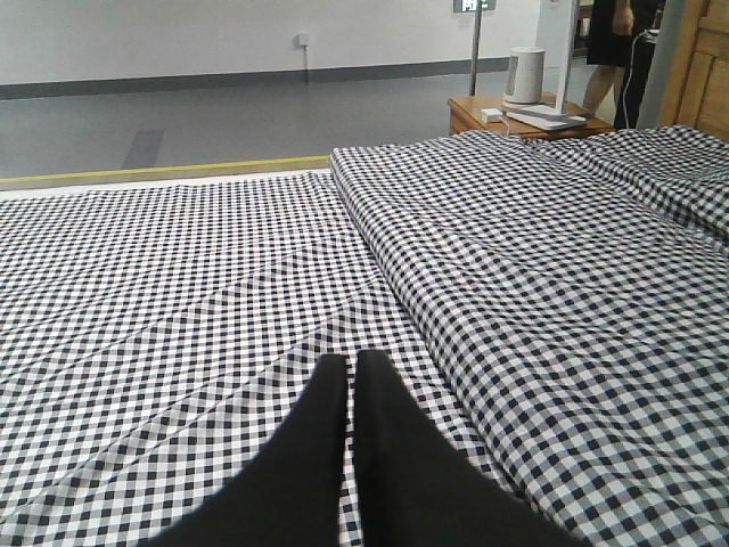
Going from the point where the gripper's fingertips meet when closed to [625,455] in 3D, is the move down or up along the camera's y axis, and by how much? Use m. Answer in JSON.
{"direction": "down", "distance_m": 0.166}

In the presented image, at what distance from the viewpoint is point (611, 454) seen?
542 millimetres

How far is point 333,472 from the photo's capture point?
77 mm

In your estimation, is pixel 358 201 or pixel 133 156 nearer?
pixel 358 201

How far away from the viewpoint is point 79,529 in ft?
1.90

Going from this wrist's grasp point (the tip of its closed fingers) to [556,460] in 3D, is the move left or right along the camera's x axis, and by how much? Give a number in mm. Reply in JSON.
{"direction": "right", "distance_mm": 195}

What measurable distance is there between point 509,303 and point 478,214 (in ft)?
0.98

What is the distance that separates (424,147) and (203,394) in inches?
33.63

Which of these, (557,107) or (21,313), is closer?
(21,313)

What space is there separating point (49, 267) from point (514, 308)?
842 mm

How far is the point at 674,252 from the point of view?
2.836ft

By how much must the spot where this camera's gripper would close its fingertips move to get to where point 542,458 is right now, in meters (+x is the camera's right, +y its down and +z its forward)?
(0.186, 0.178, 0.441)

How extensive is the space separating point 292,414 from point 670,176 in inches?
53.57

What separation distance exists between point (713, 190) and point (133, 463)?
1.06 m

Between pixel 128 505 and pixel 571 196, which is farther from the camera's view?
pixel 571 196

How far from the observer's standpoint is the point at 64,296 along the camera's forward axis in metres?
0.97

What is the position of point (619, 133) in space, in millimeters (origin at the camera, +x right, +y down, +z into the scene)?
(723, -312, 1558)

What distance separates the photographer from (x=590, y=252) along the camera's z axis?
34.78 inches

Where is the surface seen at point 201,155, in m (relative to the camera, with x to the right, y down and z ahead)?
(-0.876, -0.530, 3.235)

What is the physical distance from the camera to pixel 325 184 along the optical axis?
1407mm

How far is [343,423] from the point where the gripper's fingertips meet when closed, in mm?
8

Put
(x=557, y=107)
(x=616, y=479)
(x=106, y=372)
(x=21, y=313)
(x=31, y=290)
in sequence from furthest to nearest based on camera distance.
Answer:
(x=557, y=107) → (x=31, y=290) → (x=21, y=313) → (x=106, y=372) → (x=616, y=479)

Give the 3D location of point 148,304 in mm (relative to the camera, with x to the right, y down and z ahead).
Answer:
(-341, 94, 940)

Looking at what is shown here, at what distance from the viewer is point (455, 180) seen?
3.916 ft

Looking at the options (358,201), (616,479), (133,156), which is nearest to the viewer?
(616,479)

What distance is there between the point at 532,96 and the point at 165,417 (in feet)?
5.56

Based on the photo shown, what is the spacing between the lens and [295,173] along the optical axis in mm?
1487
